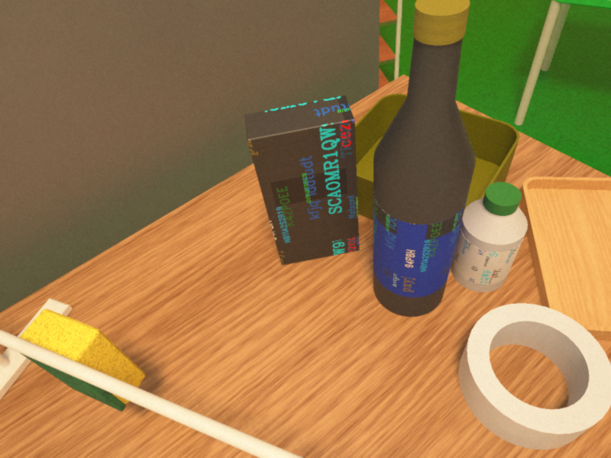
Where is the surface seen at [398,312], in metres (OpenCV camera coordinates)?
(0.096, 0.087, 0.455)

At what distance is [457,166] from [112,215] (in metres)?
0.497

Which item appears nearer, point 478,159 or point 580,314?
point 580,314

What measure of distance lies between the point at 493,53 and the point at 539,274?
5.699ft

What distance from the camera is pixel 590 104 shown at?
1.607 metres

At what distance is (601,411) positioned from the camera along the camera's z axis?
33.6cm

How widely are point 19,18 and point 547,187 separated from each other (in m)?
0.608

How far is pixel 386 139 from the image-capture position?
1.058 ft

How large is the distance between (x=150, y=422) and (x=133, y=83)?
0.386 meters

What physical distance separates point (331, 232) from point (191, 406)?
0.225m

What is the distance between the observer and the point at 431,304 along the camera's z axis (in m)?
0.443

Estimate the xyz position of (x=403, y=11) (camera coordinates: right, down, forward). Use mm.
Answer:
(499, -1108, 2227)

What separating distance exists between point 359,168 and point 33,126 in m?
0.396

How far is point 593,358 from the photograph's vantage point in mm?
361

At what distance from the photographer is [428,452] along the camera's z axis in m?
0.374

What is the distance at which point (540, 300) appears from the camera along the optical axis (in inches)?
17.74

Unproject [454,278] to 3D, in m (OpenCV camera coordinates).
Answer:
(0.163, 0.055, 0.478)

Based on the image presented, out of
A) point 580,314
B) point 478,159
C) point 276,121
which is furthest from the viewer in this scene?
point 478,159

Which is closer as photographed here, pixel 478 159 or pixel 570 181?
pixel 570 181

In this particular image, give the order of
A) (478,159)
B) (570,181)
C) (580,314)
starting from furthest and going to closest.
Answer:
(478,159) → (570,181) → (580,314)

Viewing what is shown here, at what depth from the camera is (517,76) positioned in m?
1.765

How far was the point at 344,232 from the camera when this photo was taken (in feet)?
1.594

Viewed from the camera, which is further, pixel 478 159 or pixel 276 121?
pixel 478 159
